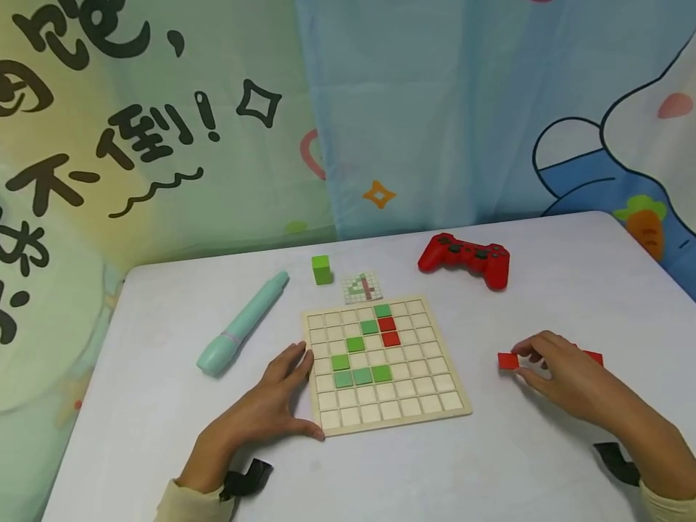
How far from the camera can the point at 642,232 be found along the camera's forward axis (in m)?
0.71

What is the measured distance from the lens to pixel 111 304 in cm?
63.5

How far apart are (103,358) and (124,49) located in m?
0.52

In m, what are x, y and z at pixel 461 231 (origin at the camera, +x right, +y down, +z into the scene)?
(0.215, -0.063, 0.701)

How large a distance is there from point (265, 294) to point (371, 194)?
28.8 cm

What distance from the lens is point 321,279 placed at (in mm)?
648

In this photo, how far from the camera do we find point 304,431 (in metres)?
0.48

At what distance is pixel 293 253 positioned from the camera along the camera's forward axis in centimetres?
73.6

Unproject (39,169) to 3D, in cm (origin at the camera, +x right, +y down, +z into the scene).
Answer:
(-43.6, -14.4, 48.1)

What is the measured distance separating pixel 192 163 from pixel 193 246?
207mm

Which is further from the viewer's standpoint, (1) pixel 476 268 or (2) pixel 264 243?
(2) pixel 264 243

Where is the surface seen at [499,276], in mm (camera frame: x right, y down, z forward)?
(260, 30, 638)

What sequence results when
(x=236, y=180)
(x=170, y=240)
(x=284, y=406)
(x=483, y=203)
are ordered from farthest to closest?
1. (x=483, y=203)
2. (x=170, y=240)
3. (x=236, y=180)
4. (x=284, y=406)

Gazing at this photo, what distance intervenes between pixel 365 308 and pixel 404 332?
81mm

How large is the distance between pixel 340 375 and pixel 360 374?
3.0cm

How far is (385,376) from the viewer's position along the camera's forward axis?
1.783 ft

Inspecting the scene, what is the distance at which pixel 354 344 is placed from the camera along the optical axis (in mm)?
582

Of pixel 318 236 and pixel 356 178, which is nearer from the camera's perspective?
pixel 356 178

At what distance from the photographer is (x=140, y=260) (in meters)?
0.69

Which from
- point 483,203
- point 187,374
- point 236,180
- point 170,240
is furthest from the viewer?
point 483,203

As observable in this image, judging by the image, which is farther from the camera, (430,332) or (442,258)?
(442,258)

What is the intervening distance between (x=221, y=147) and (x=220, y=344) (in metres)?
0.35

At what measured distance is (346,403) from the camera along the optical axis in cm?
52.1
